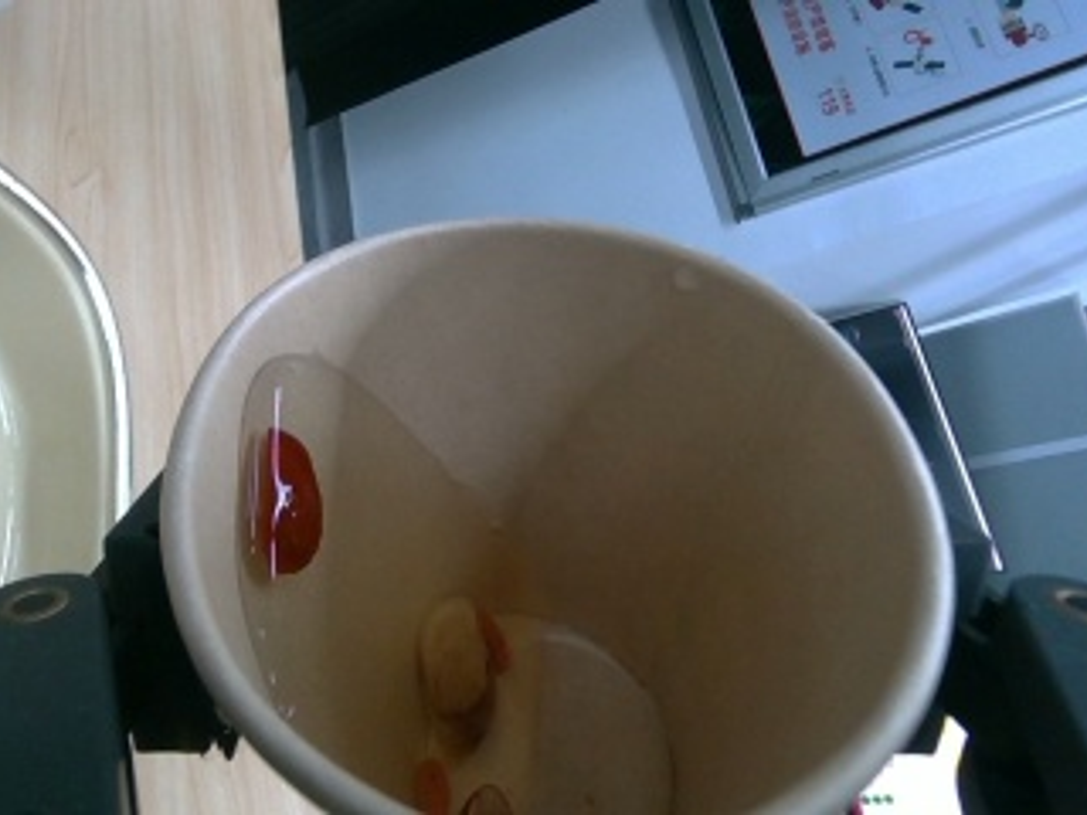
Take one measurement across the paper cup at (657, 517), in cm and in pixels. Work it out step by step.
Physical size ≈ 7.2 cm
Opposite edges: (164, 517), (942, 517)
Size in pixels = 942 - 164 = 778 px
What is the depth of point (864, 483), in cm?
7.7
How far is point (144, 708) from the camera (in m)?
0.07
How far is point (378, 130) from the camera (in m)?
1.77
